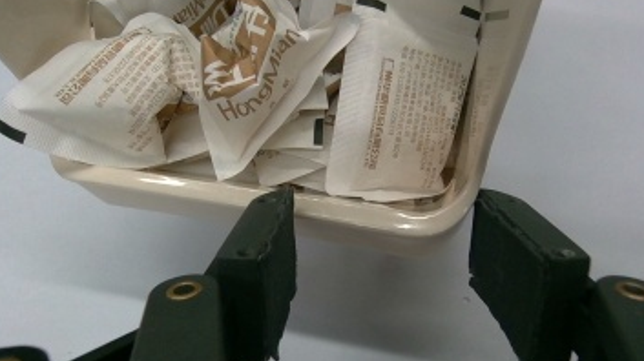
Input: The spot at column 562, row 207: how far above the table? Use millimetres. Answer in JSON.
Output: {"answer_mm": 0}
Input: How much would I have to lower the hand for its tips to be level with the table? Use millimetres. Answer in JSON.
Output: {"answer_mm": 47}
